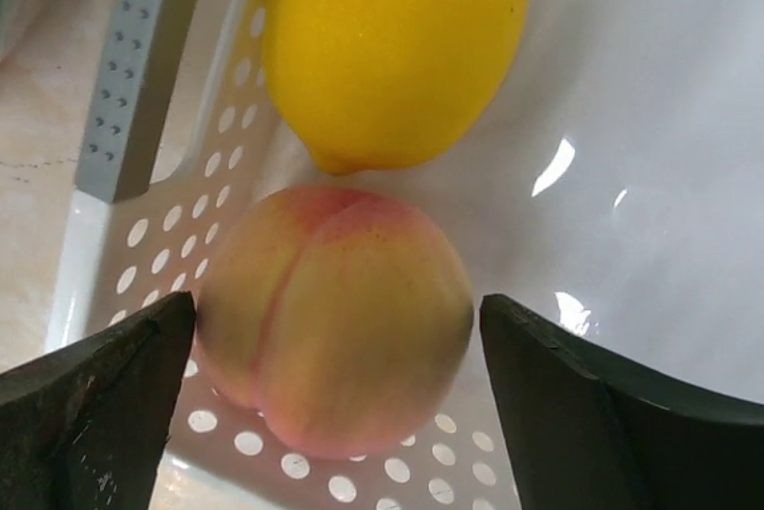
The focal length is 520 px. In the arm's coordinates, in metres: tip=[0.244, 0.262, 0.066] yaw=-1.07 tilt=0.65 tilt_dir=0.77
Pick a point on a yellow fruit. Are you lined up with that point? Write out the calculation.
Yellow fruit: at (397, 5)
Spot straight below the gripper: (338, 300)
Error right in the picture ≈ 0.015 m
Error up in the picture ≈ 0.076 m
Picture right, in the arm's axes = (cos(yaw), sin(yaw)) = (cos(-1.07), sin(-1.07)) = (0.480, -0.877)
Picture up, in the arm's axes = (-sin(yaw), cos(yaw)) = (0.877, 0.480)
Move = error right · picture right + error up · picture up = 0.015 · (0.480, -0.877) + 0.076 · (0.877, 0.480) = (0.074, 0.023) m
Target = tip + move = (0.244, 0.262) + (0.074, 0.023) = (0.318, 0.285) m
Length of the move = √(0.074² + 0.023²) = 0.077 m
Lined up (within 0.02 m)? 0.077 ≥ 0.02, so no
